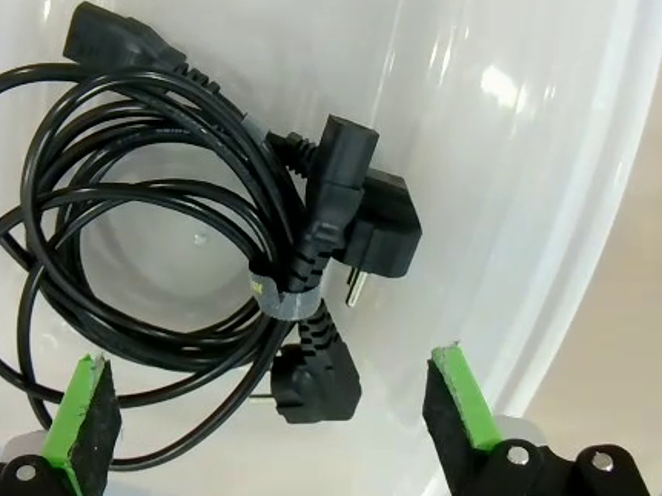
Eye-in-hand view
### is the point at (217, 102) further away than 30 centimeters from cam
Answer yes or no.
No.

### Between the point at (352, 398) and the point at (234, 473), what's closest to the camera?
The point at (352, 398).

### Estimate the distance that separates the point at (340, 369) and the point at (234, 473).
Roughly 13.7 centimeters.

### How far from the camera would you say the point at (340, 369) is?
Roughly 22.7 centimeters.

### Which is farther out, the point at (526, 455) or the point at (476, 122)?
The point at (476, 122).

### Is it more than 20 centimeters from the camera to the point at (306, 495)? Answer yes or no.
Yes.

